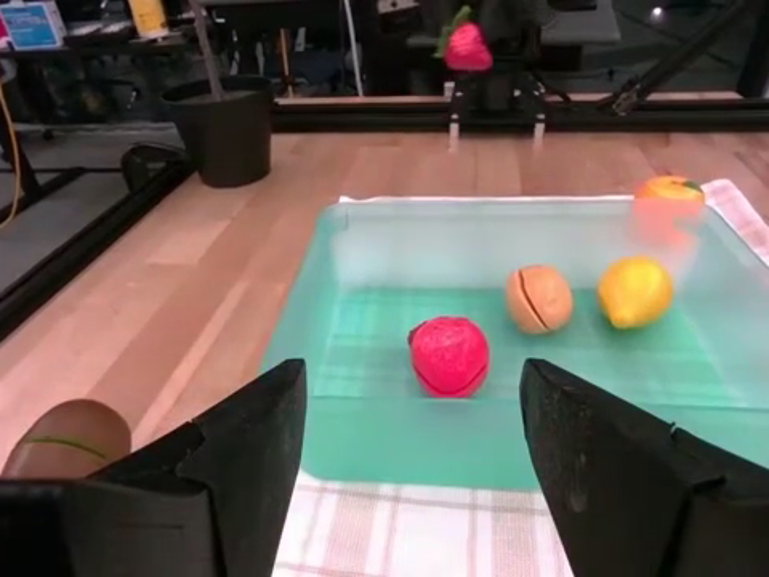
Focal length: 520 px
[request] Turned a quarter turn clockwise, would the red fruit at x=449, y=345 sit above the yellow lemon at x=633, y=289 in the picture?
[reply] Yes
[request] If a tool must reach the yellow lemon from the side not facing the red fruit at x=449, y=345, is that left or right, from the camera's view?
[reply] Right
[request] Splitting the photo down the middle, which half would be safe to throw away if the brown nut at x=537, y=286 is needed, left or right?
[reply] Left
